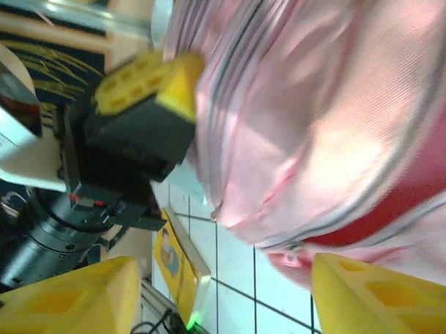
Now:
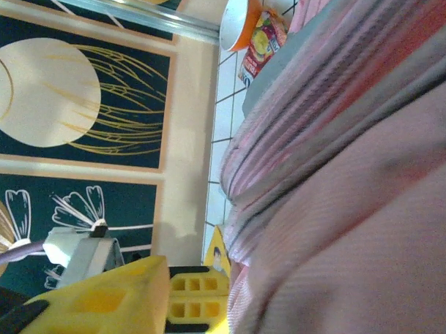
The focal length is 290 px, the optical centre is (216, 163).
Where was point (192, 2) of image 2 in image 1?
[122, 0]
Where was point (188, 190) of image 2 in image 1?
hidden
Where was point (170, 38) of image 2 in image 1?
[103, 35]
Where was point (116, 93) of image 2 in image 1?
[50, 90]
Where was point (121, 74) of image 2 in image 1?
[56, 71]
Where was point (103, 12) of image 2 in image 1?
[31, 10]
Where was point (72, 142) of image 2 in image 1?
hidden
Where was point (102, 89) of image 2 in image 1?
[36, 87]
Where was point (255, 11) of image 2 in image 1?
hidden
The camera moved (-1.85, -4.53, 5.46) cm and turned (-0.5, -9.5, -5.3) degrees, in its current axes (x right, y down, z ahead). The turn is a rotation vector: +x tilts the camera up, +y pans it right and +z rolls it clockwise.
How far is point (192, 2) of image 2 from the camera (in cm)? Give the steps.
In image 1: (122, 0)
Lens distortion: small
Without the rotation = (122, 0) rotated by (0.5, 9.5, 5.3) degrees = (187, -3)
Disparity in x = 187 - 192 = -5 px, too small to triangulate
Depth ≈ 70.9 cm
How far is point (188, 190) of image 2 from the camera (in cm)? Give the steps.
In image 1: hidden, so can't triangulate
Depth ≈ 79.9 cm
